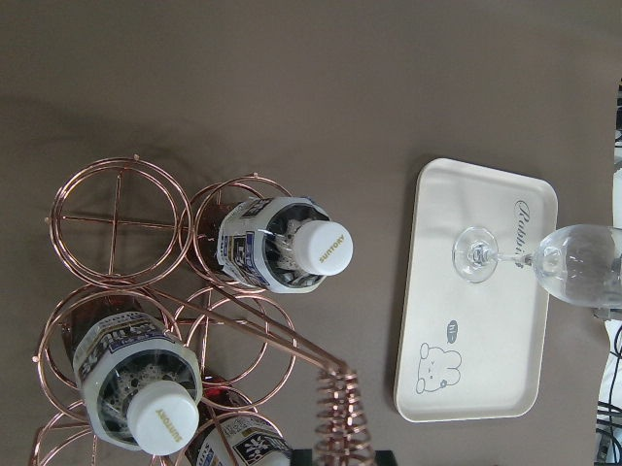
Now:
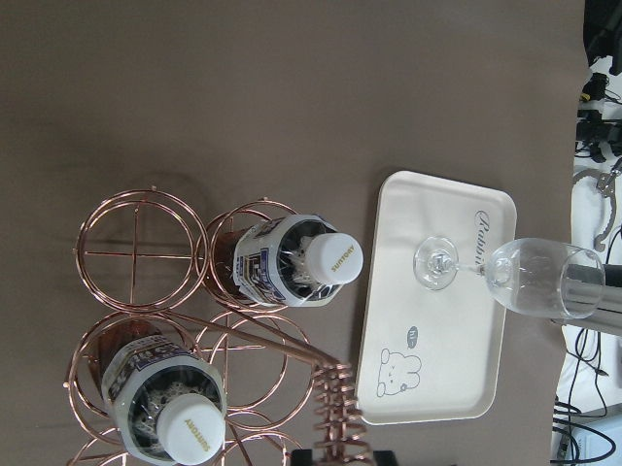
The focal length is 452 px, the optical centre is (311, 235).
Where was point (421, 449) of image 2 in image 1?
[461, 448]
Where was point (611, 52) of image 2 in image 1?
out of view
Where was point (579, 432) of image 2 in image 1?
[620, 433]
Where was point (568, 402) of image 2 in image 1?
[608, 402]
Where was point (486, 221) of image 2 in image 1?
[526, 212]
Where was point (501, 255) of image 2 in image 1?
[549, 244]
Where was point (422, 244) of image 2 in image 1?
[461, 234]
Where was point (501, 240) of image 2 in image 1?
[542, 231]
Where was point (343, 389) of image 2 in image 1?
moved
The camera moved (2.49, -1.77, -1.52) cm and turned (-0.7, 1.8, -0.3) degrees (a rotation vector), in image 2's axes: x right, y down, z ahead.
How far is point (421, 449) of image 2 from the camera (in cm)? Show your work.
Same point in image 1: (461, 448)
Lens distortion: small
Without the rotation = (461, 448) rotated by (0.7, -1.8, 0.3) degrees = (444, 440)
Parallax in x = 444 - 421 = 23 px
Pixels from centre = 444 - 311 = 133 px
Depth = (focal length * move right - pixels from centre * move ahead) / parallax = (452 * 2.49 - 133 * (-1.52)) / 23 = (1125.48 - (-202.16)) / 23 = 1327.64 / 23 = 57.7 cm
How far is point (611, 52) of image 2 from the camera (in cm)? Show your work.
Same point in image 1: out of view, so can't triangulate
Estimated depth: about 73.8 cm
